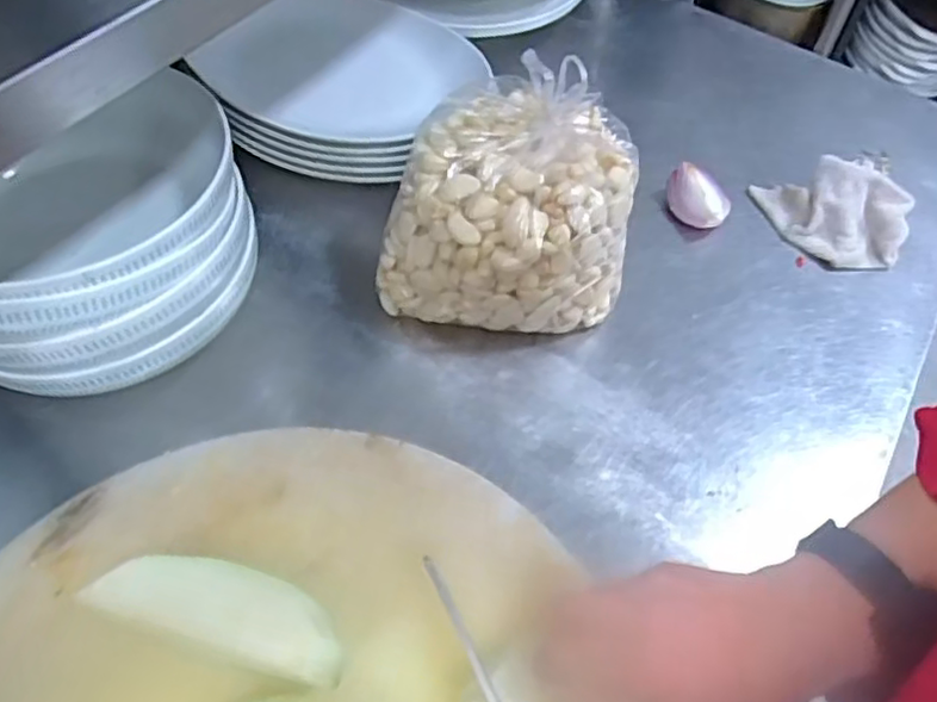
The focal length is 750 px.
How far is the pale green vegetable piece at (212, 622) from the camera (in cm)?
40.8
